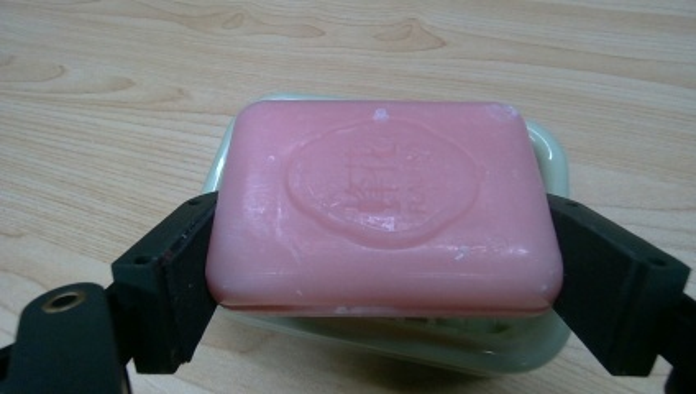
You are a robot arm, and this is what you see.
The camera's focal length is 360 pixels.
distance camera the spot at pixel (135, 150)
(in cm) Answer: 17.9 cm
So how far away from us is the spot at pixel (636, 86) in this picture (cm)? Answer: 16.5 cm
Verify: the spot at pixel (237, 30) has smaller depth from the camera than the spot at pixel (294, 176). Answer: no
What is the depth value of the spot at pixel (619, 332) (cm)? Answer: 6.6 cm
